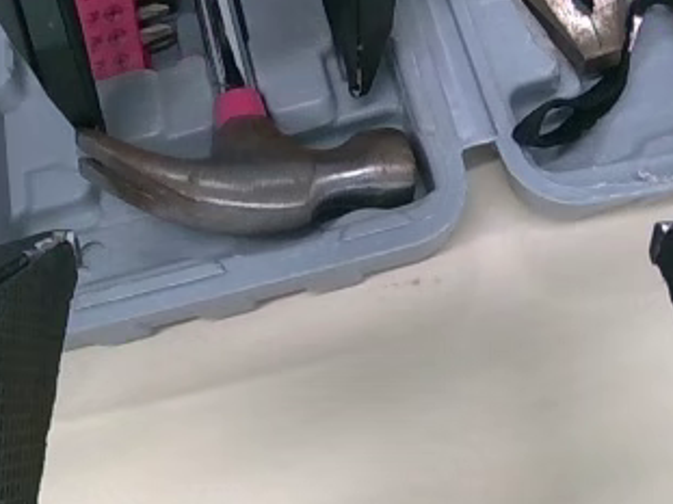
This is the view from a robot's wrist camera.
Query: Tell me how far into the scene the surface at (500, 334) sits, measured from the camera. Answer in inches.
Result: 7.4 in
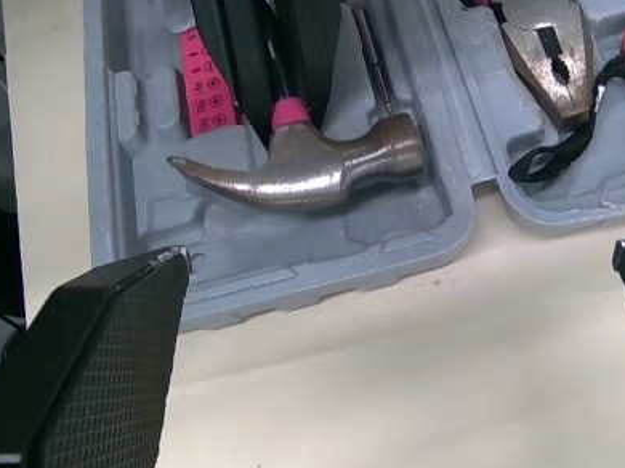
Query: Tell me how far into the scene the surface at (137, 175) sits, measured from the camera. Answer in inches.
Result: 8.6 in
